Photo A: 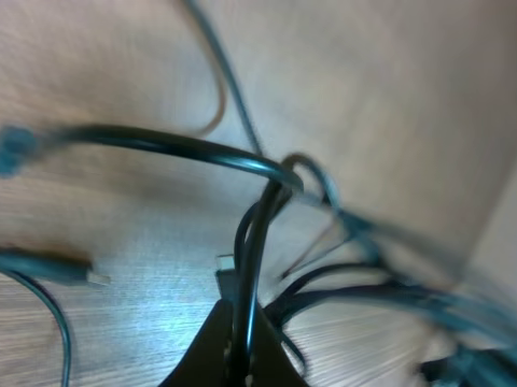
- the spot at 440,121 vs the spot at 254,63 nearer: spot at 254,63
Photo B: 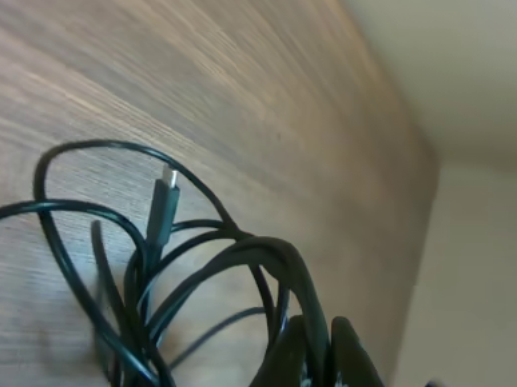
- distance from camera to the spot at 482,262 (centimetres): 79.6
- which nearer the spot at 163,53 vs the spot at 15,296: spot at 15,296
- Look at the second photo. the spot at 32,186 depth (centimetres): 26.1
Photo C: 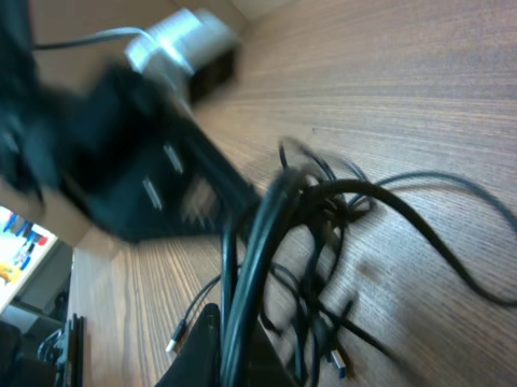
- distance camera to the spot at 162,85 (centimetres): 15.8
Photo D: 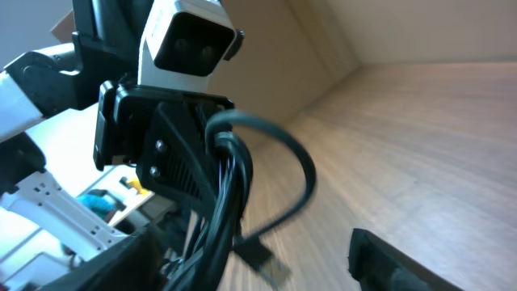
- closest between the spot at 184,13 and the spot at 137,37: spot at 184,13
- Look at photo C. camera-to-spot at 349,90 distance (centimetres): 40.4
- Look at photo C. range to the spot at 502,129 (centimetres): 24.6
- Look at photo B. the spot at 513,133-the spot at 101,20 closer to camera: spot at 101,20
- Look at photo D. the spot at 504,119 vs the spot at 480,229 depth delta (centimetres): 9.0
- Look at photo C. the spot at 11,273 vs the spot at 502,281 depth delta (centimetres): 165.0
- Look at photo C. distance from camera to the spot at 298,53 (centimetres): 56.4
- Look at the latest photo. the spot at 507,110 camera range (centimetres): 38.3
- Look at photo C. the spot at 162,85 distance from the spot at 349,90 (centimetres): 29.4
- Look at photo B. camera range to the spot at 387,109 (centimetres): 62.4
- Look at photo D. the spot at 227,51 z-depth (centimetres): 19.4
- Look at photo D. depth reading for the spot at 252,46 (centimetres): 89.6
